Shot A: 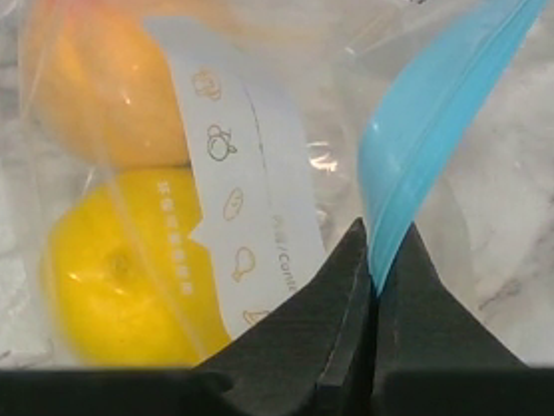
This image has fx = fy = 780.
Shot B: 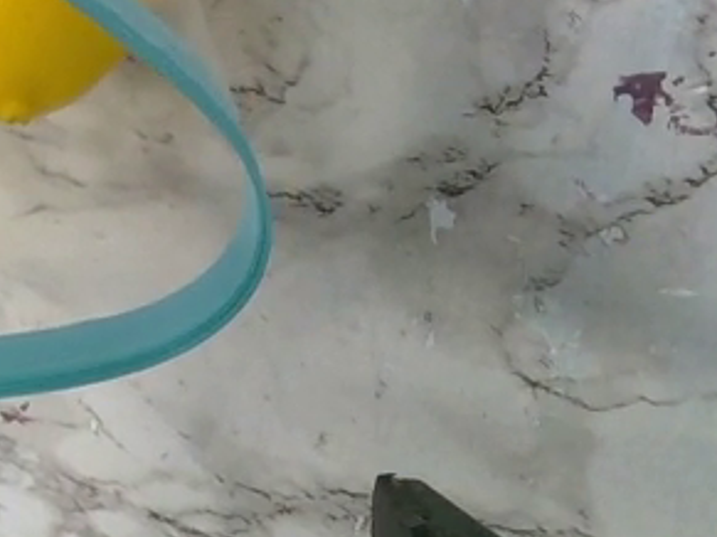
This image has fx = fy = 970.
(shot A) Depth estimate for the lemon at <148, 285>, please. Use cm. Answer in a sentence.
Its depth is about 27.5 cm.
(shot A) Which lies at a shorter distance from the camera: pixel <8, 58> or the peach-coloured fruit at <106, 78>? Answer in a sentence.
The peach-coloured fruit at <106, 78> is nearer the lens.
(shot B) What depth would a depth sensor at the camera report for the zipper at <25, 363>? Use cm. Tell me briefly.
Approximately 17.9 cm.
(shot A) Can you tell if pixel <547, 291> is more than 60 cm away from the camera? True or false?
False
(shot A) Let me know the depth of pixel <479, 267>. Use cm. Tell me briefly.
Maybe 31.9 cm.
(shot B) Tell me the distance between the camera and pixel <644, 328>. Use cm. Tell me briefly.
Somewhere near 20.0 cm.
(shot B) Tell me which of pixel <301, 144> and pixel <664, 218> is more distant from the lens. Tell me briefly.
Farther: pixel <301, 144>
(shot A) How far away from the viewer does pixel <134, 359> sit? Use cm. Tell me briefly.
About 27.9 cm from the camera.
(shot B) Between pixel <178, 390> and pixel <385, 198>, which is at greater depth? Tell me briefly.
Probably pixel <178, 390>.
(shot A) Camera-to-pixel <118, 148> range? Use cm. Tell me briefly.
27.5 cm, roughly.
